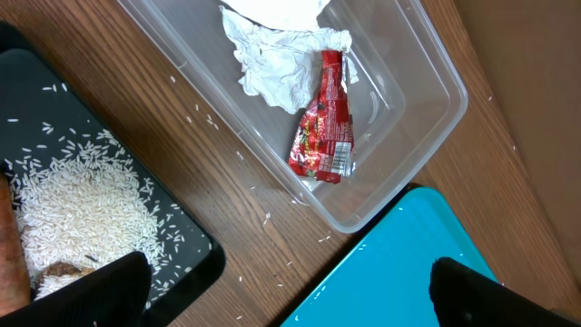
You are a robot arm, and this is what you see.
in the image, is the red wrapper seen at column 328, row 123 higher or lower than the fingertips higher
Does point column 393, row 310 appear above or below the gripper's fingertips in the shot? below
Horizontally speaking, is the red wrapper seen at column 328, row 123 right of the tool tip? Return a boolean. true
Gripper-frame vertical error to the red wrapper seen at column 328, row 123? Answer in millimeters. 26 down
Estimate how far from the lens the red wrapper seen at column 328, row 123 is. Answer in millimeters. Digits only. 312
